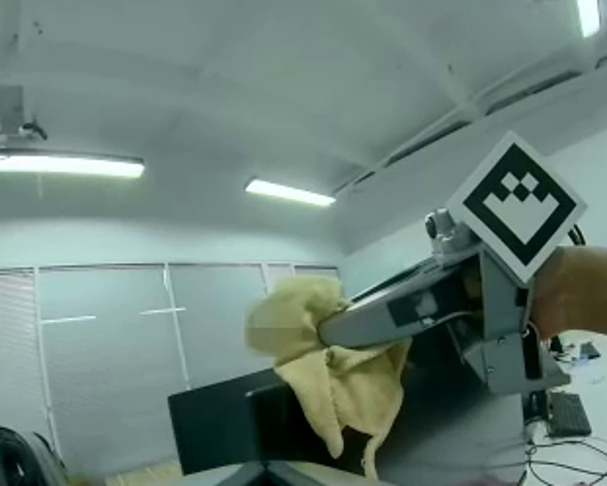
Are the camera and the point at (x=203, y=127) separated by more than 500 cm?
Nope

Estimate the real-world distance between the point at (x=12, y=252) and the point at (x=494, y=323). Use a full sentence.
The straight-line distance between the point at (x=12, y=252) and the point at (x=494, y=323) is 294 cm.

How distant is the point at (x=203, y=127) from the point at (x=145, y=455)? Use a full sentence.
A straight line from the point at (x=145, y=455) to the point at (x=203, y=127) would be 321 cm long.

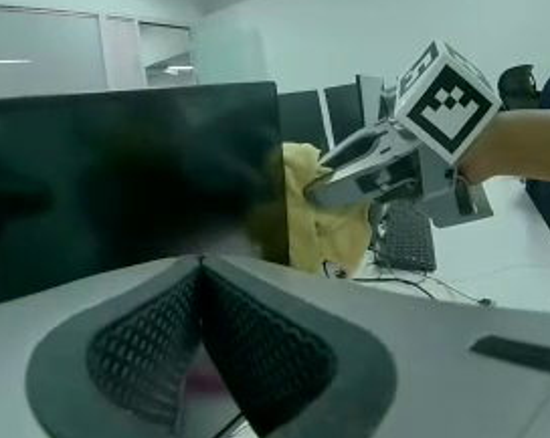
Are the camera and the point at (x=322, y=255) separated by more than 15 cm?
Yep

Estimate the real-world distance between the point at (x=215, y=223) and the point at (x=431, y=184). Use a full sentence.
The straight-line distance between the point at (x=215, y=223) and the point at (x=431, y=184) is 19 cm.

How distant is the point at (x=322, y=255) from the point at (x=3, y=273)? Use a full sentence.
A straight line from the point at (x=3, y=273) to the point at (x=322, y=255) would be 28 cm long.

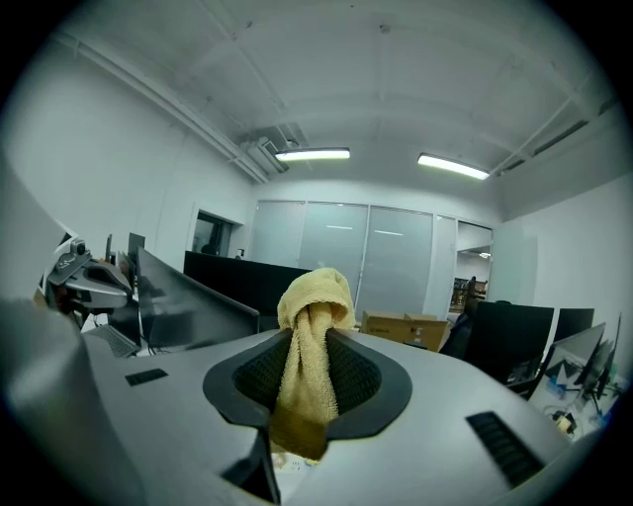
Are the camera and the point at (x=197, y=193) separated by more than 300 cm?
Nope

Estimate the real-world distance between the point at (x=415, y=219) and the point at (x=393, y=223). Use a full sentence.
The straight-line distance between the point at (x=415, y=219) and the point at (x=393, y=223) is 43 cm.

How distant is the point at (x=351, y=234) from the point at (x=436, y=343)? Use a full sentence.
A straight line from the point at (x=436, y=343) to the point at (x=351, y=234) would be 232 cm long.

